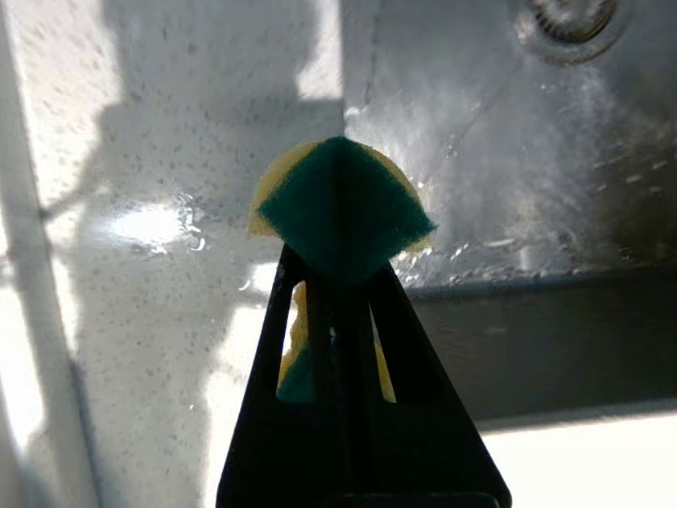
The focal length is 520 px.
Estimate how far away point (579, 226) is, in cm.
52.4
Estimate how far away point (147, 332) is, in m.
0.300
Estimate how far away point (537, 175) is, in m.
0.521
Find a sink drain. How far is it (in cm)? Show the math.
Location: (569, 4)
Edge pixels: (513, 15), (626, 15)
Size in the image = 626 - 513 = 113 px
True size ≈ 11.1 cm
Depth = focal length × true size / size in the image = 520 × 11.1 / 113 = 51.1 cm
